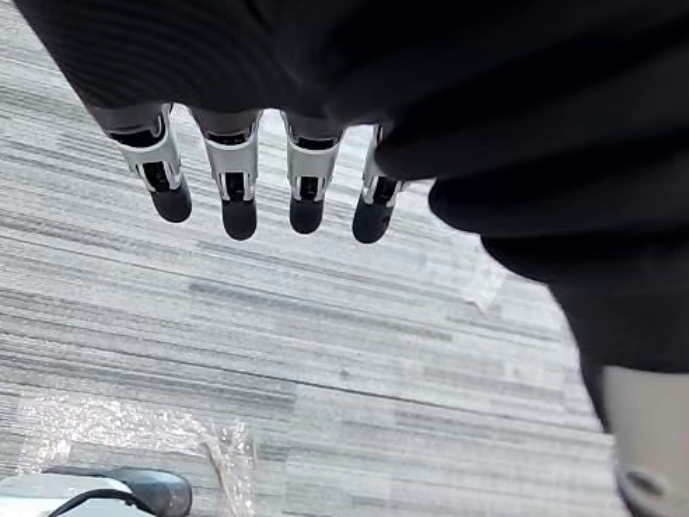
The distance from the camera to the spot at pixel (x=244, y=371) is 521mm.
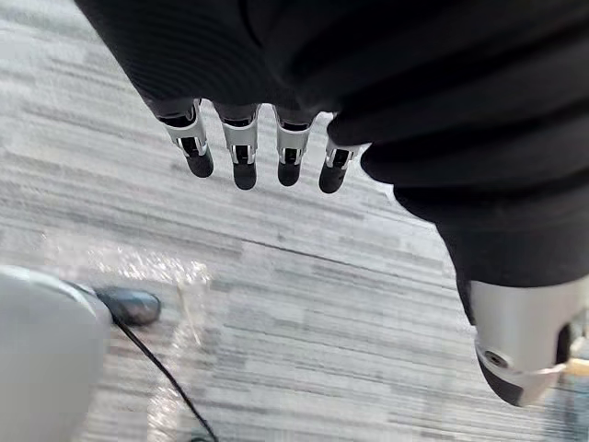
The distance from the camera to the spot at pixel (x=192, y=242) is 504mm.
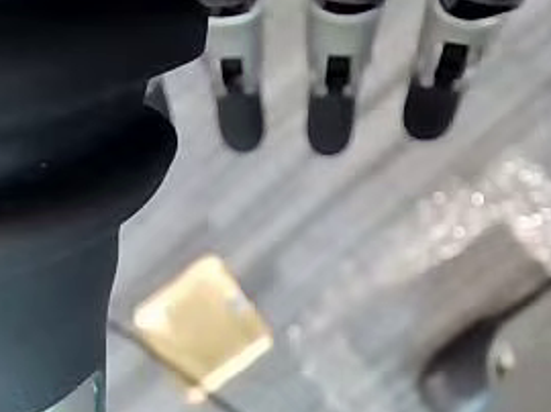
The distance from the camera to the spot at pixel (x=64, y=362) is 78mm.
